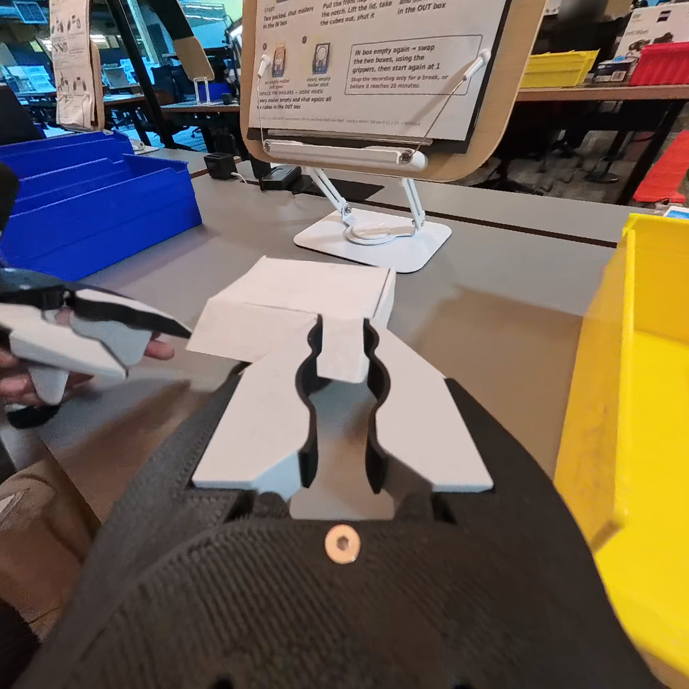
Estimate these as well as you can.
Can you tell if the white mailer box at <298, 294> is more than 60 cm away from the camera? No
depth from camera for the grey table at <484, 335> 30.2 cm
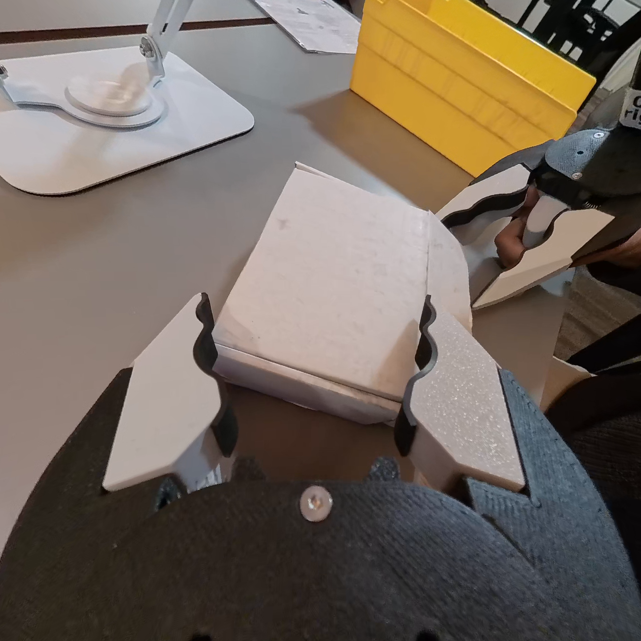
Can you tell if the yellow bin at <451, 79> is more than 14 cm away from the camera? Yes
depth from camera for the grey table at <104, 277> 17.7 cm
